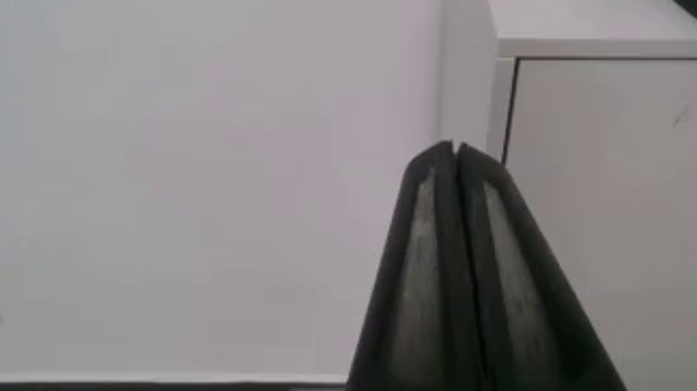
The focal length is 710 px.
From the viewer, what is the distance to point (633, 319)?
0.483 m

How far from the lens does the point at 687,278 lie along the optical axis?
1.483ft

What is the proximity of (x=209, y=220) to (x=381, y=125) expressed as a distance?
251mm

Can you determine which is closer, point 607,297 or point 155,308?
point 607,297

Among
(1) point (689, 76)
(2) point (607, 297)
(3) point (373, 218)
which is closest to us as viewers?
(1) point (689, 76)

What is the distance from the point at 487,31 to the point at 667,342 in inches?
11.36

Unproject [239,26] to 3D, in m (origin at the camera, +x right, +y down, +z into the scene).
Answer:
(-0.106, -0.164, 0.692)

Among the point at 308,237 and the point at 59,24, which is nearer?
the point at 59,24

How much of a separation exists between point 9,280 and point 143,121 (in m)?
0.342

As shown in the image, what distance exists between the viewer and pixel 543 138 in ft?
1.220

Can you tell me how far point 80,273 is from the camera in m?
0.930

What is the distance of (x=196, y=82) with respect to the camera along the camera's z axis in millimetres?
733

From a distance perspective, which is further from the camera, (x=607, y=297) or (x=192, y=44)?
(x=192, y=44)

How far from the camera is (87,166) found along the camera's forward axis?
811 millimetres

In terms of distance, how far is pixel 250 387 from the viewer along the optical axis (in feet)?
3.543

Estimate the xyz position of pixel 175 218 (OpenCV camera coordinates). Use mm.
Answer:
(-208, 27, 860)

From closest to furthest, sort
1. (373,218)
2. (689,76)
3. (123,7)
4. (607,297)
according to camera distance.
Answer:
(689,76) → (607,297) → (123,7) → (373,218)

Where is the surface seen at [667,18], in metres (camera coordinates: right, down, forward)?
(0.162, -0.090, 0.345)

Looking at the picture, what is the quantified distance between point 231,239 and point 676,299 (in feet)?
1.827

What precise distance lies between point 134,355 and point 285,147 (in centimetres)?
46.0

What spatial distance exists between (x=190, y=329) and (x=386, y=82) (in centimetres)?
49.2

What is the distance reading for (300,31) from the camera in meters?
0.690

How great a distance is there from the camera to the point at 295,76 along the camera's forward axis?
72.4cm
